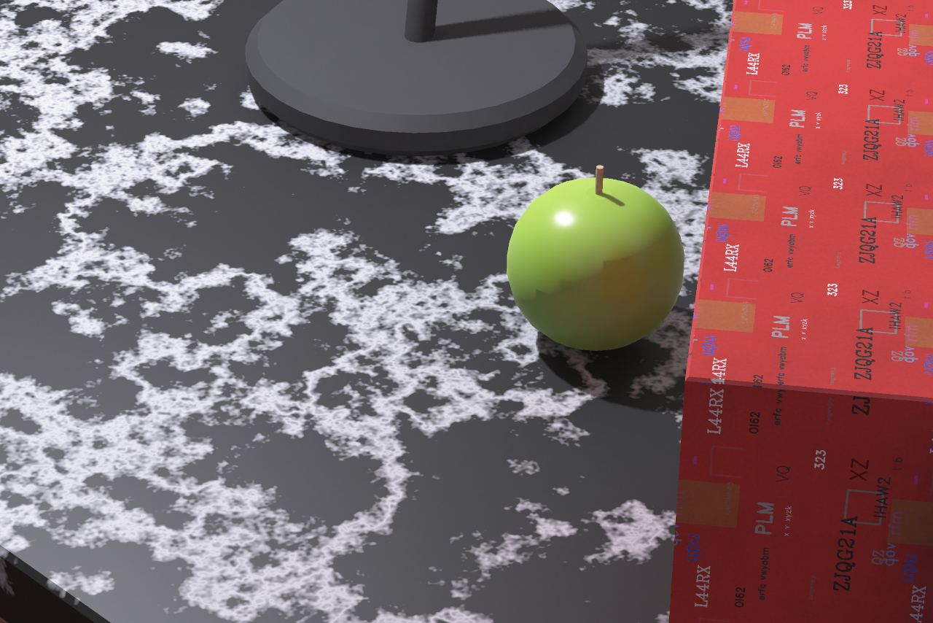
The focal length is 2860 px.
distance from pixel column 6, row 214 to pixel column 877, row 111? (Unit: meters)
0.394

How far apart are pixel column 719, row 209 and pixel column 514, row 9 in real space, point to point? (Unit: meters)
0.439

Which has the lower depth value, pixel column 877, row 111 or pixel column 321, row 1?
pixel column 877, row 111

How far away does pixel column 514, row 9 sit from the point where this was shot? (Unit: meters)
1.163

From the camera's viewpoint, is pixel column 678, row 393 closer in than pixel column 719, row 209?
no

